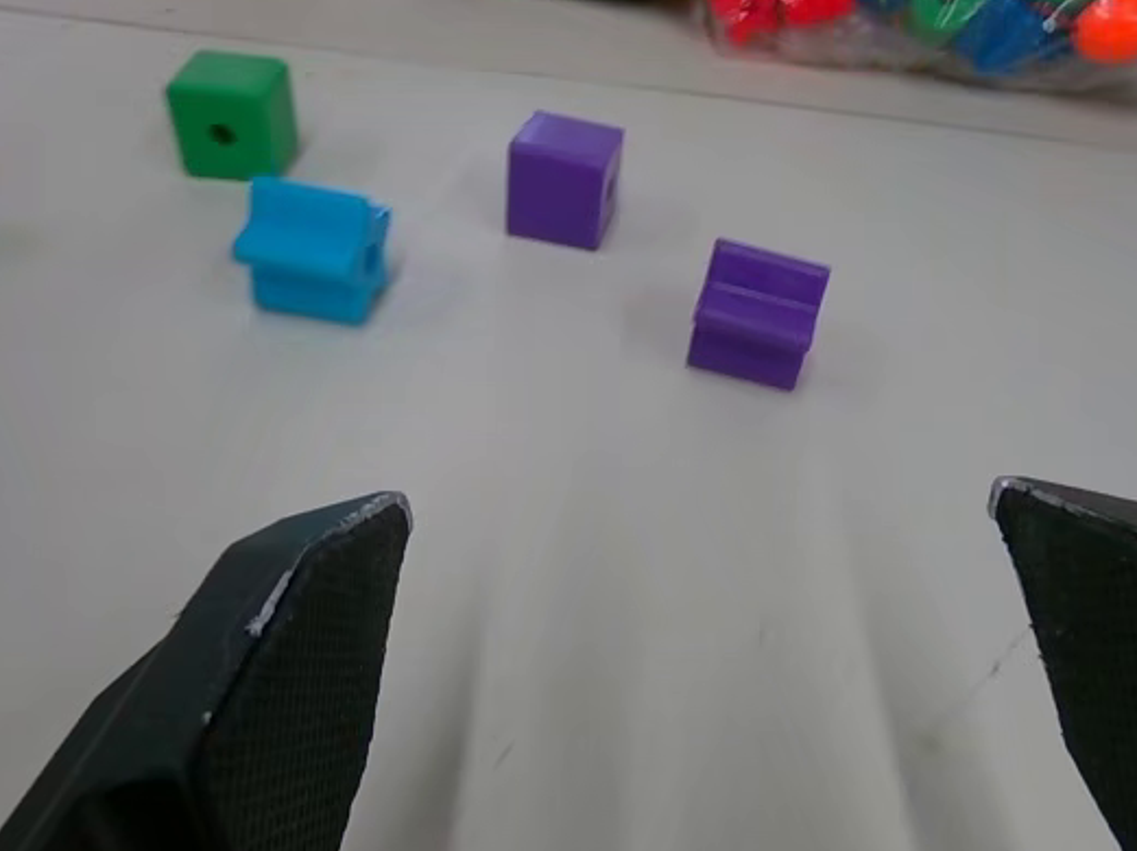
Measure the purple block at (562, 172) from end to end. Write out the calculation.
Actual size: about 3.6 cm
Edges: (550, 241), (573, 119)
Size in the image = sqrt((573 - 550)^2 + (241 - 119)^2) = 124 px
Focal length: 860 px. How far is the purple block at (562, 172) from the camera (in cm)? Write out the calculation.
Distance from the camera = focal length * actual size / size in the image = 860 * 3.6 / 124 = 25.0 cm
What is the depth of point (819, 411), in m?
0.211
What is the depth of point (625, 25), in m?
0.429
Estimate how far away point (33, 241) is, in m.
0.230
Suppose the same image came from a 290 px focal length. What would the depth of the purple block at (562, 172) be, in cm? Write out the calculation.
Distance from the camera = focal length * actual size / size in the image = 290 * 3.6 / 124 = 8.4 cm
